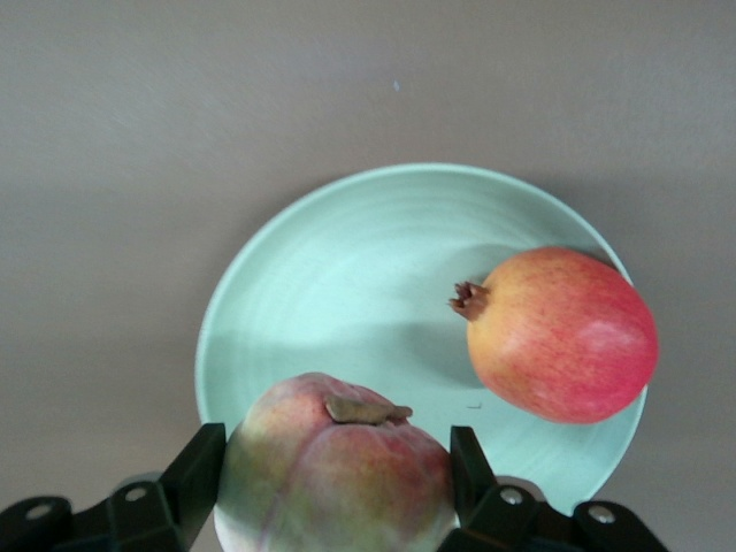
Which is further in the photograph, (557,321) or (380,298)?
(380,298)

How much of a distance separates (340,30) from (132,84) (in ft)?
0.335

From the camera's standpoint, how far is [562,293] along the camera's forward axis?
0.167m

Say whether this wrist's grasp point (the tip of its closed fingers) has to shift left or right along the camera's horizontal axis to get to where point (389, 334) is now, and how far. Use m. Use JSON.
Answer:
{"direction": "right", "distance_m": 0.020}

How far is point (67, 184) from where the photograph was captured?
0.720ft

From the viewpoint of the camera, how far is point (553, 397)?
17.3 cm

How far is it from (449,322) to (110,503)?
0.165 metres

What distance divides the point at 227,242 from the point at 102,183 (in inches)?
2.64

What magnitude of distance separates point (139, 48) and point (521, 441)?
27.9 centimetres

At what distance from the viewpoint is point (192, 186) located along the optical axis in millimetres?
220

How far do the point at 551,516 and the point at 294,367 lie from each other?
0.152 meters

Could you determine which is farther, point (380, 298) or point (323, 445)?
point (380, 298)

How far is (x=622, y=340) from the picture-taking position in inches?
6.43

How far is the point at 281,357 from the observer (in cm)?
23.0

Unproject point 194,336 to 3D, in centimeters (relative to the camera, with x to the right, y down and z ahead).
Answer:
(-9.4, 3.1, 23.8)

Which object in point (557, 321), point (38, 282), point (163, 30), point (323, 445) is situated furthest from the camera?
point (38, 282)

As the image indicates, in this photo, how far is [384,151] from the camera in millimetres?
218

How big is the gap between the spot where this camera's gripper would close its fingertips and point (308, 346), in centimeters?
7.5

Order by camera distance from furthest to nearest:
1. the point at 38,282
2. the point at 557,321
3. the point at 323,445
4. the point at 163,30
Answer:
the point at 38,282, the point at 163,30, the point at 557,321, the point at 323,445

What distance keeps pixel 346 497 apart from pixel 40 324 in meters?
0.210

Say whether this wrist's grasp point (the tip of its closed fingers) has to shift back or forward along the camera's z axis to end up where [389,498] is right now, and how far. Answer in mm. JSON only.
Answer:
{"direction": "back", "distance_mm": 45}

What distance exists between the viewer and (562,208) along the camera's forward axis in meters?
0.201

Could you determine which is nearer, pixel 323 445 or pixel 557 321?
pixel 323 445

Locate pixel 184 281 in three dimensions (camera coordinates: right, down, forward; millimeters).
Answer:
(-97, 2, 231)

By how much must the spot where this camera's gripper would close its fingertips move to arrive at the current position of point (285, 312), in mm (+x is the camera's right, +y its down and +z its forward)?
(-32, -43, 60)

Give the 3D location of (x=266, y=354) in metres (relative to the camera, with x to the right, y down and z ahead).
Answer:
(-0.053, 0.039, 0.228)

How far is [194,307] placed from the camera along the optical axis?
0.235 meters
